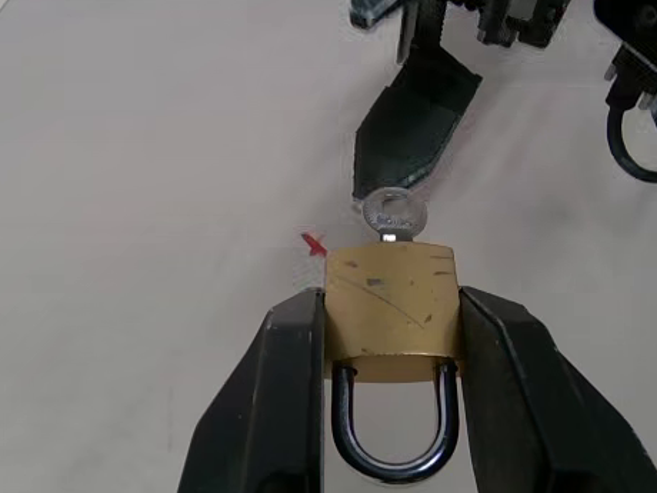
For the brass padlock at <390, 307> versus the key at <387, 213>, closer to the camera is the brass padlock.
Point <476, 359> appears at a camera distance of 0.089 meters.
Taking depth into account, point <479, 212> and the brass padlock at <390, 307> are 0.166 meters apart.
From where the picture was taken, point <350, 305> is about 0.097 meters away.
The distance from the camera to point <523, 272> comes out to 0.231 meters.
